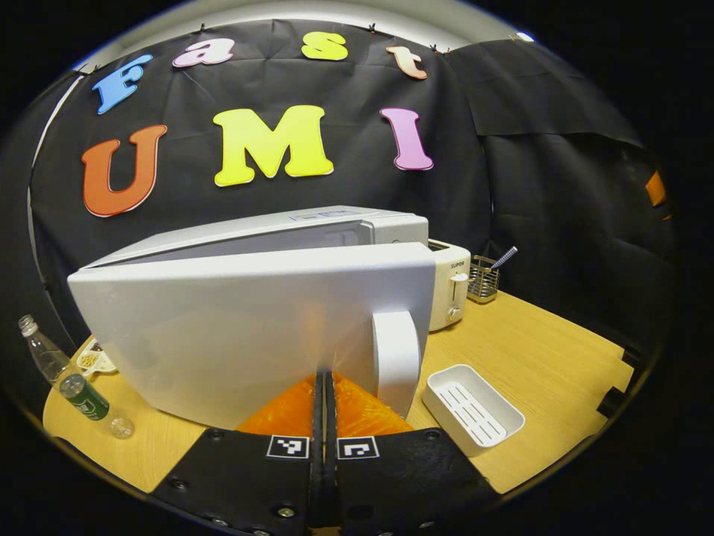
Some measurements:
Input: How much more depth does the spot at pixel x=460, y=243 have than the spot at pixel x=415, y=130?
[1] 14.3 cm
[2] 7.0 cm
Output: 1
Input: Between the smooth white door seen at x=245, y=327 and the spot at pixel x=210, y=191, which is further from where the shot was taken?
[1] the smooth white door seen at x=245, y=327
[2] the spot at pixel x=210, y=191
Output: 2
Input: Give me the depth of the spot at pixel x=313, y=307.
[1] 23.3 cm
[2] 12.2 cm
[3] 3.3 cm
[4] 6.3 cm
Output: 2
Input: Where along the depth axis is the spot at pixel x=304, y=178, counting from the camera?
[1] 63.7 cm
[2] 34.3 cm
Output: 1
Input: What's the difference between how far the spot at pixel x=368, y=158 is and how far the spot at pixel x=384, y=282 is from the camera?
[1] 94.0 cm
[2] 56.3 cm
Output: 2
